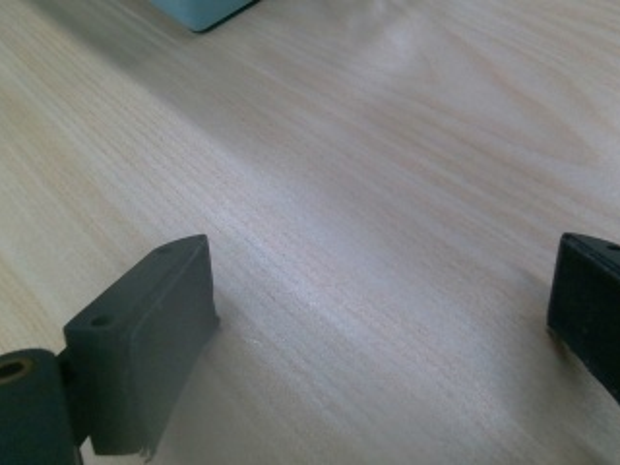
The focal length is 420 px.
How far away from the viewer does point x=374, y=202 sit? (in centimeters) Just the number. 12.6
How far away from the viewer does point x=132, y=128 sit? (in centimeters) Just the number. 14.9
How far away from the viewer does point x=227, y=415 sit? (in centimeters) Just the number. 10.2
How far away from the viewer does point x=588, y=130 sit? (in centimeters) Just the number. 13.4
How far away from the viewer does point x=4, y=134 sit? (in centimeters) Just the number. 14.8
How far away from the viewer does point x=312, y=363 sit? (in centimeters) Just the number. 10.5
